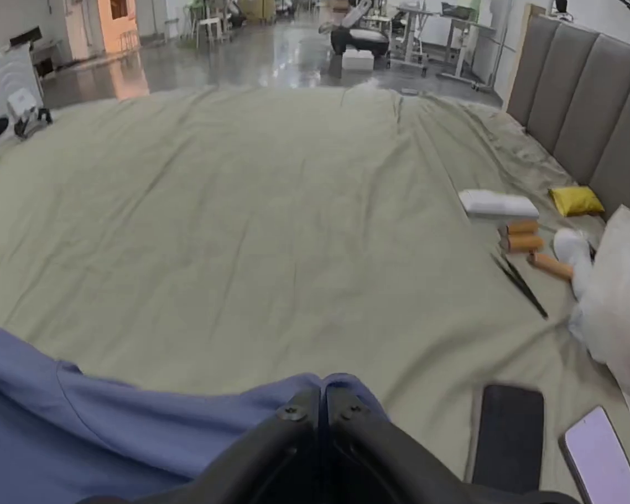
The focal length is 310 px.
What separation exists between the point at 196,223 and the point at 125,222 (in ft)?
0.406

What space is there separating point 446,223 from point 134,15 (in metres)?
7.730

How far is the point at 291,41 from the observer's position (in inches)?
163.17

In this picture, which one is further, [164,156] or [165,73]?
[165,73]

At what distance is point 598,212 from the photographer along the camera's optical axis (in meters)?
0.450

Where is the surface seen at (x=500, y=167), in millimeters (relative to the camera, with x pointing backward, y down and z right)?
(-555, -173, 378)

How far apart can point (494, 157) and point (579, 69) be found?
12.79 inches

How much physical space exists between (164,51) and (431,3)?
448.9 cm

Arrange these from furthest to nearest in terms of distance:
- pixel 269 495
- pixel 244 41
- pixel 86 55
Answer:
pixel 86 55 → pixel 244 41 → pixel 269 495

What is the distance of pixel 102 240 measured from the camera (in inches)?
15.73

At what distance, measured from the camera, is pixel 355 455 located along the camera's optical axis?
0.228 ft

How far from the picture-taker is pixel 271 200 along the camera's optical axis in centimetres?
46.6

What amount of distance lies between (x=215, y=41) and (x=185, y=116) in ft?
16.677

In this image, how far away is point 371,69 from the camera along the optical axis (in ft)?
9.526

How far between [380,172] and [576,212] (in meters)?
0.387

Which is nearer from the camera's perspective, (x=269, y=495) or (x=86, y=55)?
(x=269, y=495)

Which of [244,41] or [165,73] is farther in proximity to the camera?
[244,41]

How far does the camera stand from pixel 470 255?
392mm

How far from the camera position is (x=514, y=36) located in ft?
6.715

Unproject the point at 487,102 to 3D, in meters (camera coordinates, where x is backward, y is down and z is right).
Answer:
(-2.423, -1.396, 1.581)

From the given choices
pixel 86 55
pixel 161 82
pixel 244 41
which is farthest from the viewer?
pixel 86 55

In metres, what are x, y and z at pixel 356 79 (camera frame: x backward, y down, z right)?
(-2.706, -1.652, 0.382)

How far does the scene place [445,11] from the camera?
256.2 cm
